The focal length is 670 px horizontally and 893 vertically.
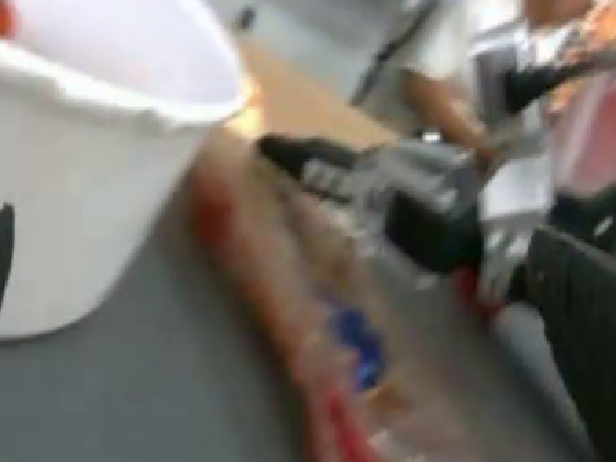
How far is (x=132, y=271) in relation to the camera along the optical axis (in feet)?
1.08

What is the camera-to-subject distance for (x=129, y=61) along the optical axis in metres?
0.33

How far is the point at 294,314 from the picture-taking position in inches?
12.77

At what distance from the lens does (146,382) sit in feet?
0.91

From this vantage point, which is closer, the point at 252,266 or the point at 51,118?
the point at 51,118

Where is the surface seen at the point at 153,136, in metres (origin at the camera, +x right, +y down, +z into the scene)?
(-0.052, -0.024, 0.222)

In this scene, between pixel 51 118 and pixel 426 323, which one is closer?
pixel 51 118

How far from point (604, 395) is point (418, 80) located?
7.322 feet

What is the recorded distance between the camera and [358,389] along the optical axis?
300 mm

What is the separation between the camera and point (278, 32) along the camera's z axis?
11.247ft

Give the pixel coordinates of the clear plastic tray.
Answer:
(360, 377)

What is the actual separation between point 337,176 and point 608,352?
0.27 meters

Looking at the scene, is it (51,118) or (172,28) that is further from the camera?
(172,28)

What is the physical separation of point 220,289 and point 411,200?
11.0 centimetres

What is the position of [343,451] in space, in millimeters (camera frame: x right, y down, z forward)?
(14, 68, 278)

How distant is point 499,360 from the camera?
568 millimetres

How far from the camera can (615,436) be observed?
106mm

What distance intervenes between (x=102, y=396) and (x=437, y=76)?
7.075 ft
